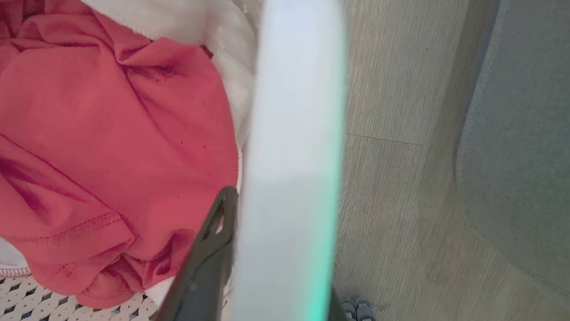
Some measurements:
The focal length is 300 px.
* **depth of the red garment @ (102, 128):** 6.3 in.
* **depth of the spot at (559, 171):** 7.4 in.
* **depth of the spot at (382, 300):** 18.5 in.
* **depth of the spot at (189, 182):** 7.0 in.
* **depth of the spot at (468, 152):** 10.4 in.
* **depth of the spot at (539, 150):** 7.9 in.
